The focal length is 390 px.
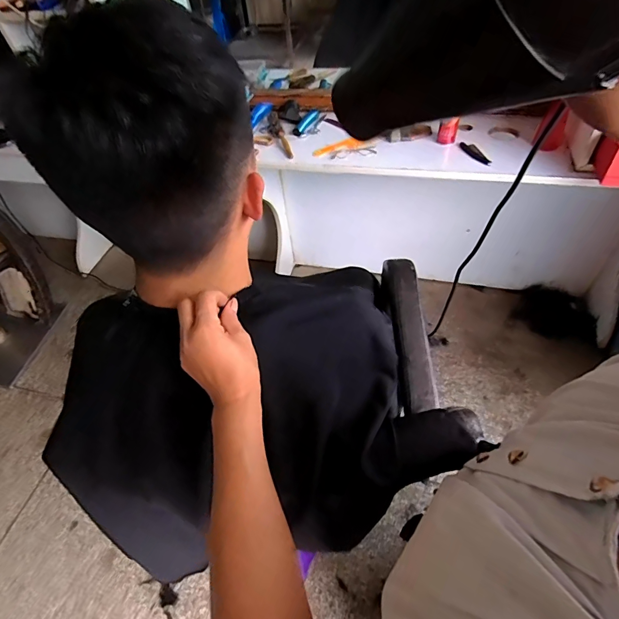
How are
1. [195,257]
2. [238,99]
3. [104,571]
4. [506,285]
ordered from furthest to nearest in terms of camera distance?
[506,285]
[104,571]
[195,257]
[238,99]

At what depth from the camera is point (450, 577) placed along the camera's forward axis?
21.5 centimetres

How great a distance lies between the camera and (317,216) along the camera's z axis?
5.571 feet

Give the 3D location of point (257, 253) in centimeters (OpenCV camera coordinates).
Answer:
(-24.3, -26.6, 182.7)

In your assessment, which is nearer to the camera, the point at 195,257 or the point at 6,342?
the point at 195,257

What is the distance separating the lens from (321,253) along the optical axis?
1.855 m

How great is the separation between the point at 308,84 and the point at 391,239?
70.9cm

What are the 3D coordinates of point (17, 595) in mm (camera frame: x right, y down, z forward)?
(-887, 867, 1176)

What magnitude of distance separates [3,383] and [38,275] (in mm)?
530

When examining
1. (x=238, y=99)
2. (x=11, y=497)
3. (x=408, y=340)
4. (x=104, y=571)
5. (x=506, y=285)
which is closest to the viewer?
(x=238, y=99)

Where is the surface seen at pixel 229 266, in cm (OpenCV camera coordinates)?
(-8.9, -4.8, 43.2)

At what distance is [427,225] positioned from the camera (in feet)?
5.326

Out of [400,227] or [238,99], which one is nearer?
[238,99]

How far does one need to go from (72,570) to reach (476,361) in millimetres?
1566

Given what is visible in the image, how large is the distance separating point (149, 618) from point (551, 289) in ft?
6.121

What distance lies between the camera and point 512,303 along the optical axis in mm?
1663

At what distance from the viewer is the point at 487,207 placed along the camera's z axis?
1447 millimetres

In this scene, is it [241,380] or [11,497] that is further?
[11,497]

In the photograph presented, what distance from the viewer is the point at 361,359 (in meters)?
0.496

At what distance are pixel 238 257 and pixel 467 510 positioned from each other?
0.332 m

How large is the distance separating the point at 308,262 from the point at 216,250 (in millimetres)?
1516

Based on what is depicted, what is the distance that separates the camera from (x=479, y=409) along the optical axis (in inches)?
54.36

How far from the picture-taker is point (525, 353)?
148.5cm
